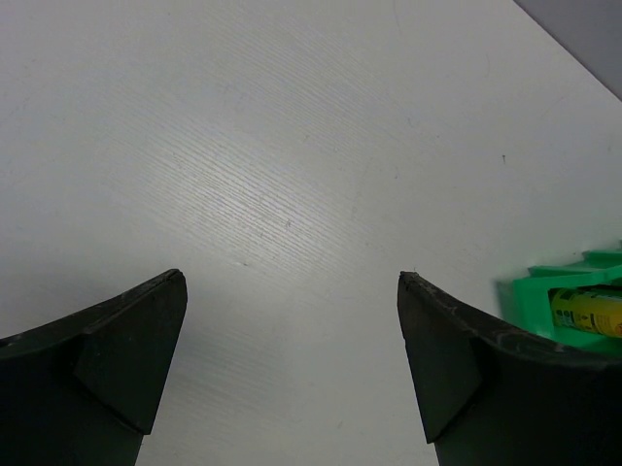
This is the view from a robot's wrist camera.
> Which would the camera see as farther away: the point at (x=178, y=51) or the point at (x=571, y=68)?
The point at (x=571, y=68)
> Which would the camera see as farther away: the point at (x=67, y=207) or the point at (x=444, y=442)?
The point at (x=67, y=207)
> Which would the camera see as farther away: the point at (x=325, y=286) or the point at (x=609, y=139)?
The point at (x=609, y=139)
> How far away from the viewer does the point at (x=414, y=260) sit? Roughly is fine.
Approximately 378 millimeters
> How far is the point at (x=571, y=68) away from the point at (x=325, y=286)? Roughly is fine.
Approximately 407 millimeters
